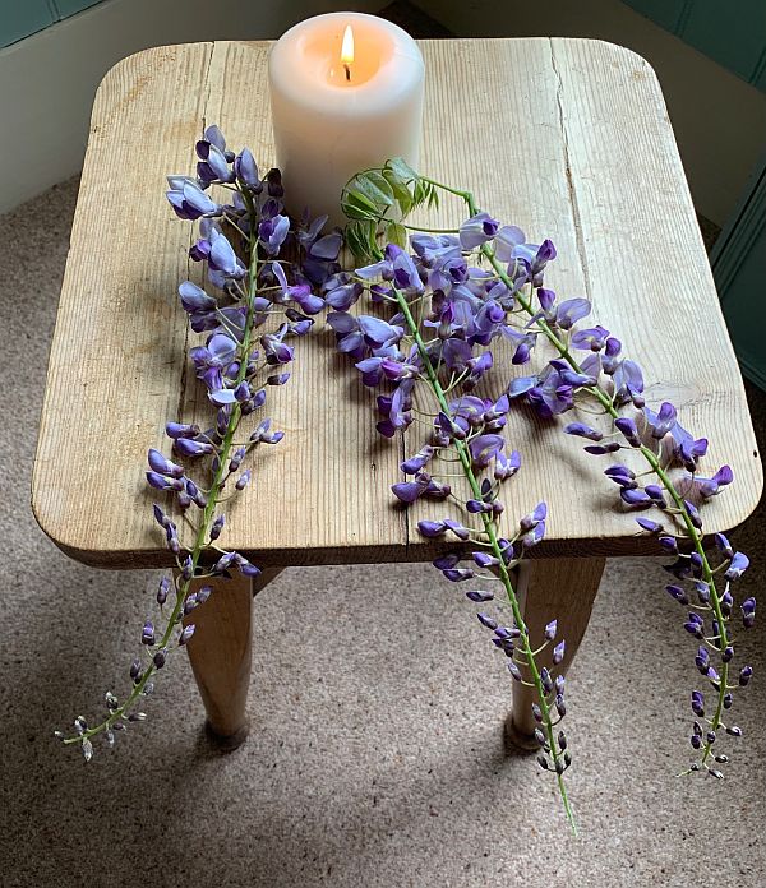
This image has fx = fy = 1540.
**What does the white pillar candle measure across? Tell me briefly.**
In reality, the white pillar candle is 7.6 centimetres wide.

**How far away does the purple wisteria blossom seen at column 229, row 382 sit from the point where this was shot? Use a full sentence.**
The camera is separated from the purple wisteria blossom seen at column 229, row 382 by 73.3 centimetres.

